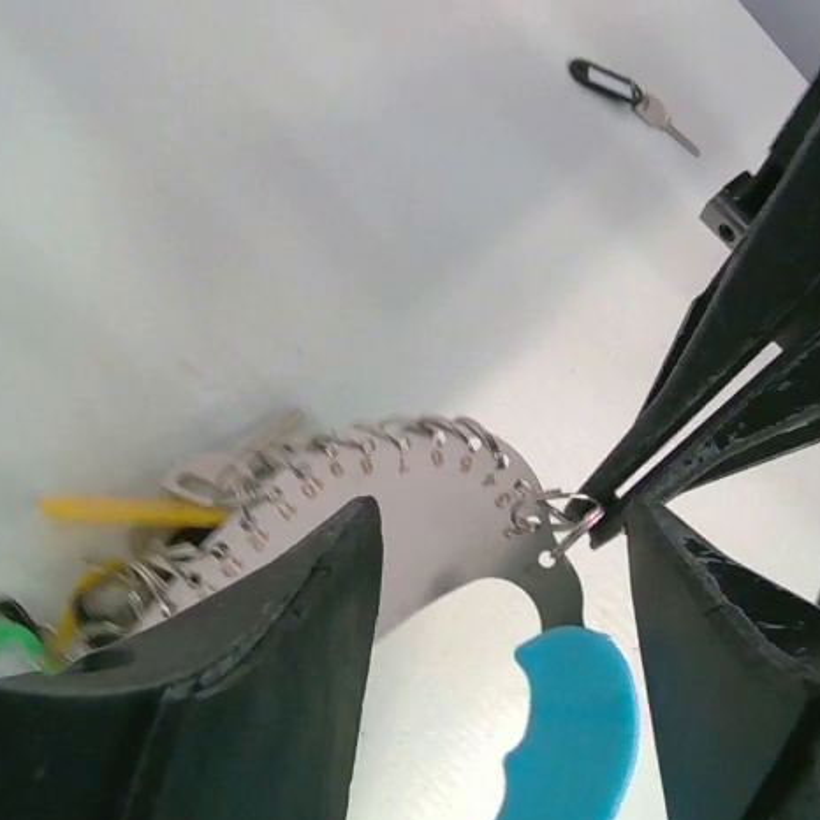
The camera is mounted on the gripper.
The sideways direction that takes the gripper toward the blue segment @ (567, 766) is right.
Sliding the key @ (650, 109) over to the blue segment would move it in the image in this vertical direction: down.
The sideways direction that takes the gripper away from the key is left.
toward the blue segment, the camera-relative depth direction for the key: closer
